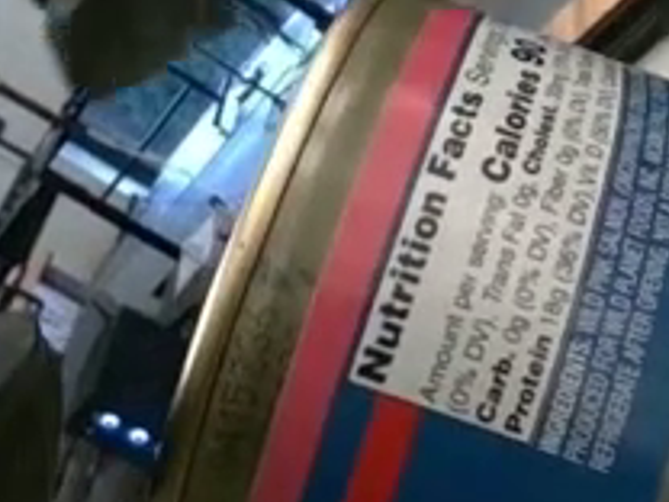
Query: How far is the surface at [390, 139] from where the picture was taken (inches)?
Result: 3.8 inches.
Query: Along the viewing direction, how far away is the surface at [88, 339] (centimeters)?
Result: 385.2 centimeters.
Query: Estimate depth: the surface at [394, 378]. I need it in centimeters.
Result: 9.3 centimeters.
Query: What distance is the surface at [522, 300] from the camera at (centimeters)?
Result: 9.4 centimeters.
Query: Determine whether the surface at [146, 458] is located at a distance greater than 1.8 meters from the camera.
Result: Yes.
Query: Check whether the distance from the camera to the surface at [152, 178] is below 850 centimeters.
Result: Yes.
